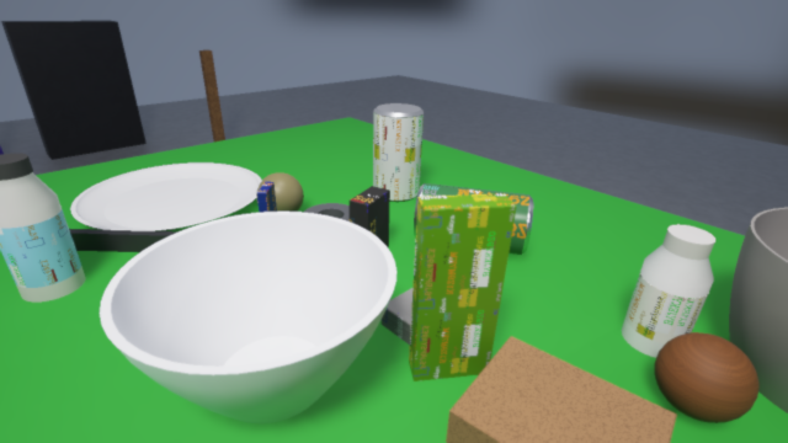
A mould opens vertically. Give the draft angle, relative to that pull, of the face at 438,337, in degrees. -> 0°
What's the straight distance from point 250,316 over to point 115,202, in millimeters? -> 350 millimetres
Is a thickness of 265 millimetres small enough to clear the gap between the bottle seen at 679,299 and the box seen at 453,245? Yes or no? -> No
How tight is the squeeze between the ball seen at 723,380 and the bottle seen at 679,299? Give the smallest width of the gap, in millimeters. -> 18 millimetres
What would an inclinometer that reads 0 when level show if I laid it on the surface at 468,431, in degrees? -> 89°
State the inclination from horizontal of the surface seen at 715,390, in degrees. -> 65°
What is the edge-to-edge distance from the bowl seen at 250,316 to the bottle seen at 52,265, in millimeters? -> 144 millimetres
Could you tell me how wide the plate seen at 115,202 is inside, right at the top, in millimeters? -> 215 millimetres
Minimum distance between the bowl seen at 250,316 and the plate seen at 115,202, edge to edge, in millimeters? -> 176 millimetres
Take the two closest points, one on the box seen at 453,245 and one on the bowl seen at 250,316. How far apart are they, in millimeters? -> 14 millimetres
